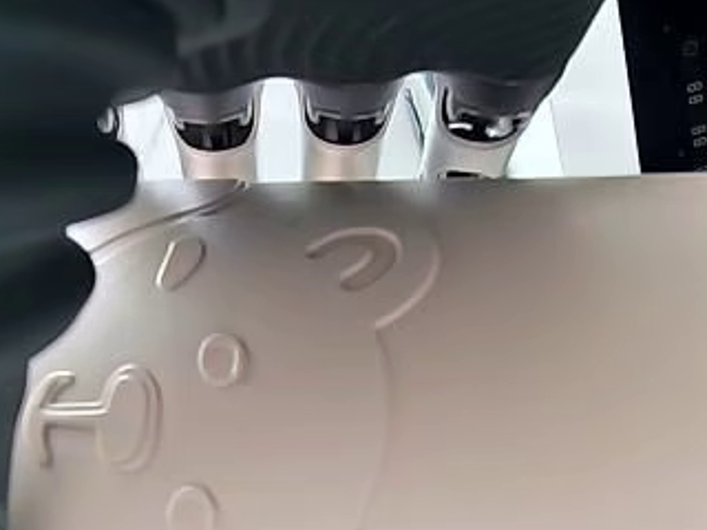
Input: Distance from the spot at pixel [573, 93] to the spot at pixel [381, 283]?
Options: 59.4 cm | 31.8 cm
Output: 31.8 cm
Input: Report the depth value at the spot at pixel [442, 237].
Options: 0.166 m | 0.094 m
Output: 0.094 m
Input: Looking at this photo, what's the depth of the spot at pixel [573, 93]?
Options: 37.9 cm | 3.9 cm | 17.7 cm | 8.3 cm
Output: 37.9 cm
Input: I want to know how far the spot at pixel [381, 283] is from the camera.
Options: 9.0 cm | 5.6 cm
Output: 9.0 cm
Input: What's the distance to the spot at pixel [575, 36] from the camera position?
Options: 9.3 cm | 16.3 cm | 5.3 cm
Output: 9.3 cm
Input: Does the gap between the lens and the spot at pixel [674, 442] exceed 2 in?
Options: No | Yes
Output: Yes
